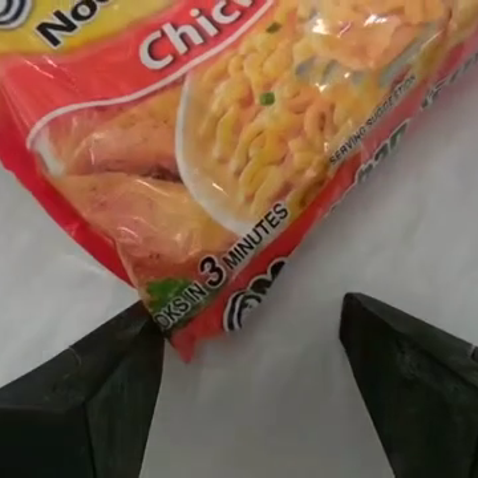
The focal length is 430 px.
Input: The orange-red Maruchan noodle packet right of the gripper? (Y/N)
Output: N
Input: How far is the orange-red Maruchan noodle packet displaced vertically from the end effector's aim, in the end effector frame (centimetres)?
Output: Up by 5.0 cm
